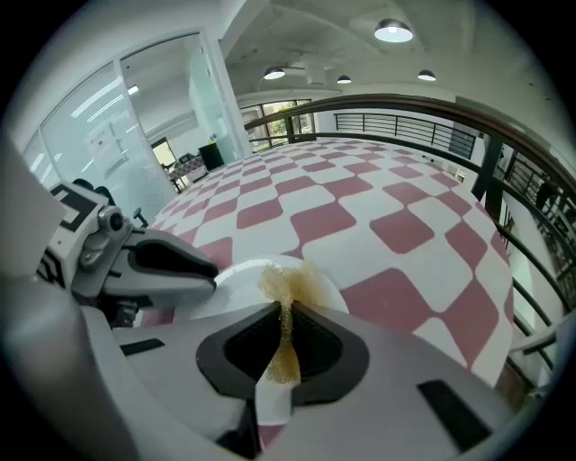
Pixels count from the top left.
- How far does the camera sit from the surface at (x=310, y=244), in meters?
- About 0.163 meters
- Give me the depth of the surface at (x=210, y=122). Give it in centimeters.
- About 154.3 centimeters
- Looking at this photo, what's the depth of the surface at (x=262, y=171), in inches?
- About 16.1 inches
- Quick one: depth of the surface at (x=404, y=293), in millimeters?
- About 97 millimeters
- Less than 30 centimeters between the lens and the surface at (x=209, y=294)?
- Yep
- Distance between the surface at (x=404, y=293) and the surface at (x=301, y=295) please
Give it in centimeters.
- About 9.9 centimeters
